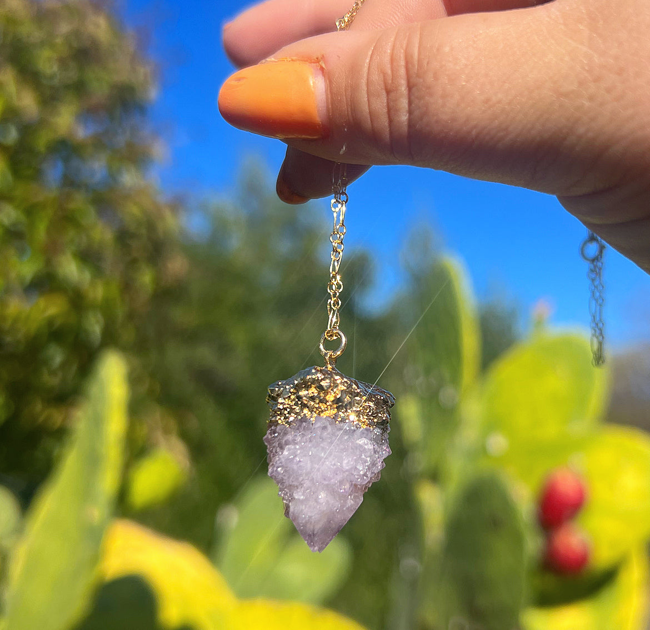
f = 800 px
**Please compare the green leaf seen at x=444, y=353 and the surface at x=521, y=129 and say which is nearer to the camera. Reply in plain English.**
Weighing the green leaf seen at x=444, y=353 against the surface at x=521, y=129 for camera distance, the nearer is the surface at x=521, y=129.

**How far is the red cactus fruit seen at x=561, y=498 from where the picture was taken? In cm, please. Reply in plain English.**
From the viewpoint of this photo, the red cactus fruit seen at x=561, y=498 is 79.0 cm away.

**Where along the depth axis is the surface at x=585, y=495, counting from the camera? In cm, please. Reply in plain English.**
The distance from the camera to the surface at x=585, y=495 comes out to 80.8 cm.

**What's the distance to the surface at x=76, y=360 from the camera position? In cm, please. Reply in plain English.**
The distance from the camera to the surface at x=76, y=360 comes out to 90.6 cm.

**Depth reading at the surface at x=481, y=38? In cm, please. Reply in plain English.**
The surface at x=481, y=38 lies at roughly 39.0 cm from the camera.

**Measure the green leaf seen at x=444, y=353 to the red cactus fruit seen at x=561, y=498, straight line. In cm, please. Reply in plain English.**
The distance separating the green leaf seen at x=444, y=353 and the red cactus fruit seen at x=561, y=498 is roughly 18.3 cm.

